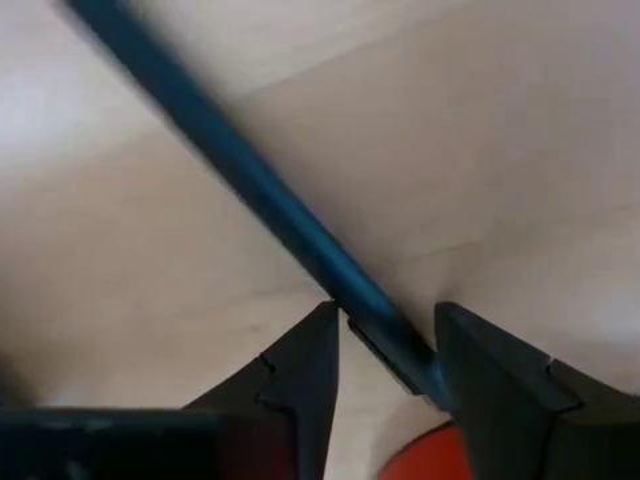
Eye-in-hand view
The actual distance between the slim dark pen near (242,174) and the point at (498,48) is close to 6 centimeters.
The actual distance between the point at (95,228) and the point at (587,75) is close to 11 centimeters.
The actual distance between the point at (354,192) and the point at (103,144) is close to 6 centimeters.
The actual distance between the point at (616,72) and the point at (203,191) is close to 8 centimeters.
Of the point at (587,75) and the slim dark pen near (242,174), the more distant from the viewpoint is the slim dark pen near (242,174).
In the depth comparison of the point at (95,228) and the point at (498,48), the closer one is the point at (498,48).
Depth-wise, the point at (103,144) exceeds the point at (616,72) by 3 centimeters.
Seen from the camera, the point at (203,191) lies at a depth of 10 centimeters.
